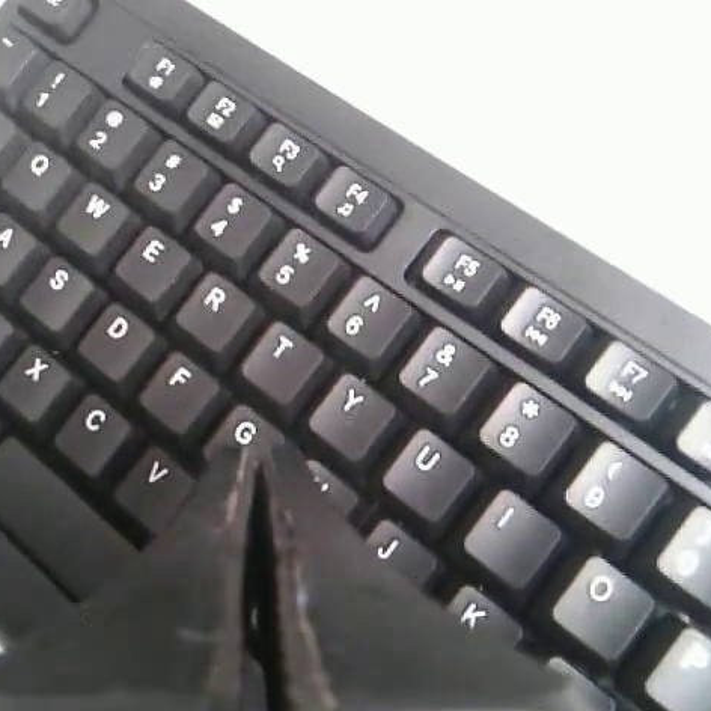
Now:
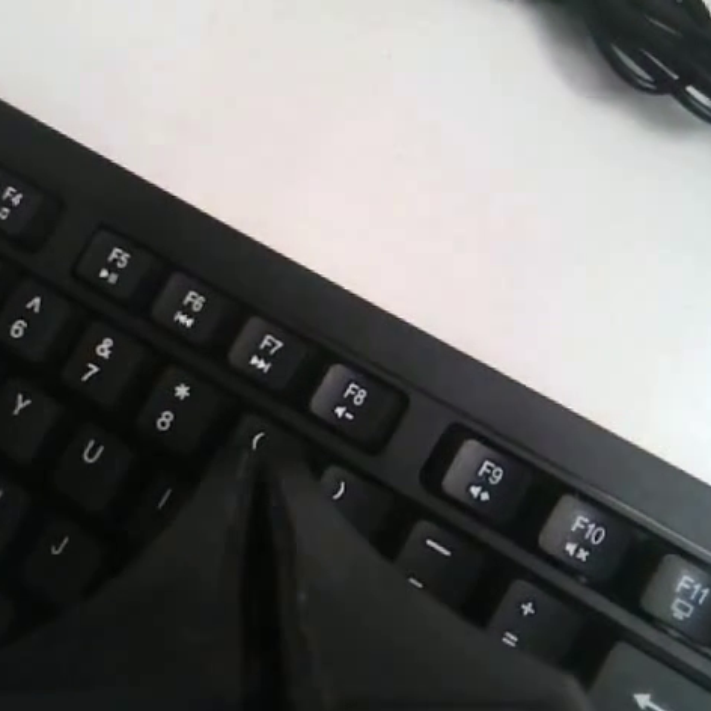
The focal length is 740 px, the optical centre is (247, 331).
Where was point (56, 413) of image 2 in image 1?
[390, 414]
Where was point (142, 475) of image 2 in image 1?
[480, 489]
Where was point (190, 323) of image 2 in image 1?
[543, 340]
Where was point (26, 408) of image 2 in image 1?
[357, 406]
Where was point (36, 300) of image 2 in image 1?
[374, 299]
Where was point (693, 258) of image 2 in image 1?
out of view
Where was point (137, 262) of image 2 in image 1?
[487, 273]
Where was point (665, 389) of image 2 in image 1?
out of view
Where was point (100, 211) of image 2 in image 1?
[442, 218]
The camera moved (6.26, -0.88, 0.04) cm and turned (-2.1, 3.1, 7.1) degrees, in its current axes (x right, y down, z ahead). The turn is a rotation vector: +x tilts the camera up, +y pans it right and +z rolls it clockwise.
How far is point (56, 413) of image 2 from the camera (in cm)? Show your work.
In image 1: (390, 414)
Lens distortion: small
Without the rotation = (390, 414) rotated by (2.1, -3.1, -7.1) degrees = (356, 370)
Shift in x = 356 - 56 = 300 px
Pixels from centre = 356 - 247 = 109 px
Depth = (focal length · move right - pixels from centre · move ahead) / shift = (740 · 6.26 - 109 · 0.04) / 300 = (4632.4 - 4.36) / 300 = 4628.04 / 300 = 15.4 cm
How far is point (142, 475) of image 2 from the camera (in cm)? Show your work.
In image 1: (480, 489)
Lens distortion: small
Without the rotation = (480, 489) rotated by (2.1, -3.1, -7.1) degrees = (451, 432)
Shift in x = 451 - 142 = 309 px
Pixels from centre = 451 - 247 = 204 px
Depth = (focal length · move right - pixels from centre · move ahead) / shift = (740 · 6.26 - 204 · 0.04) / 309 = (4632.4 - 8.16) / 309 = 4624.24 / 309 = 15.0 cm
